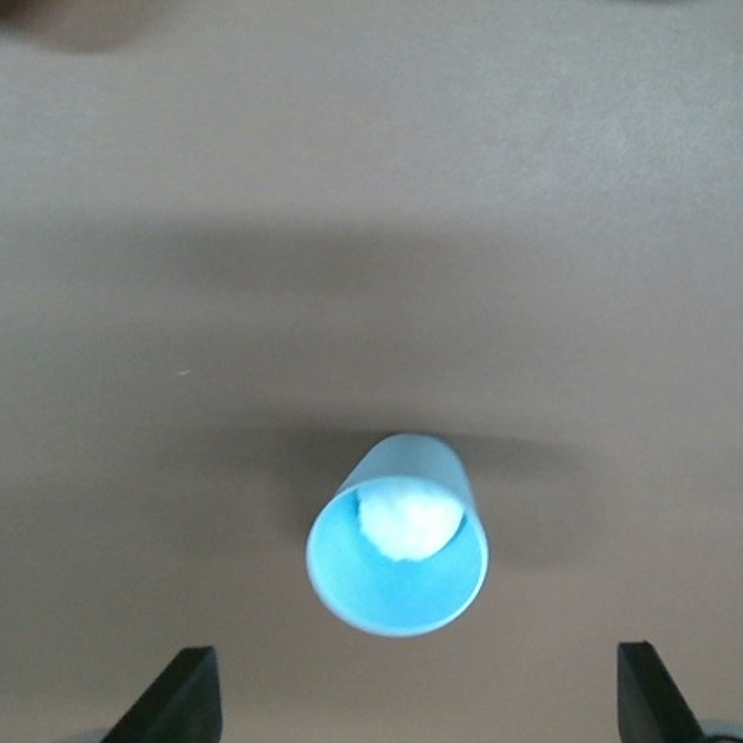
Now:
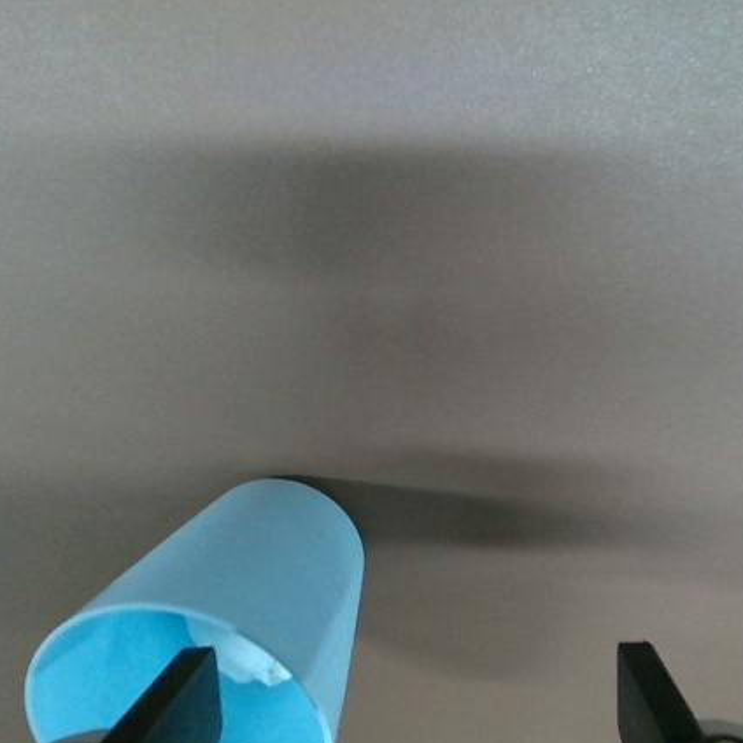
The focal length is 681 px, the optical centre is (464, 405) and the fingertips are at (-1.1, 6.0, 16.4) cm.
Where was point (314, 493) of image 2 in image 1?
[433, 440]
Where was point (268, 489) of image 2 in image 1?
[405, 436]
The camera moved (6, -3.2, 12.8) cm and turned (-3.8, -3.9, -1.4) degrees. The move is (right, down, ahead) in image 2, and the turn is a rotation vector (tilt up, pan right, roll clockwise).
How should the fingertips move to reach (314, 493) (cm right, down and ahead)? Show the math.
Match in image 1: (433, 440)
Lens distortion: small
With the camera's turn undone = (433, 440) rotated by (3.8, 3.9, 1.4) degrees = (479, 395)
Disparity in x = 479 - 314 = 165 px
Pixels from centre = 479 - 464 = 15 px
Depth = (focal length · move right - pixels from centre · move ahead) / disparity = (681 · 6 - 15 · 12.8) / 165 = (4086 - 192) / 165 = 3894 / 165 = 23.6 cm
Right of the camera = (x - centre x) · depth / focal length = (314 - 464) · 23.6 / 681 = -5.2 cm
Down from the camera = (y - centre y) · depth / focal length = (493 - 405) · 23.6 / 681 = 3.0 cm
Offset = (right, down, depth) - fingertips = (-5.2, 3.0, 23.6) - (-1.1, 6.0, 16.4) = (-4.1, -3.0, 7.2) cm
If I closed now, would that point be between the fingertips? no
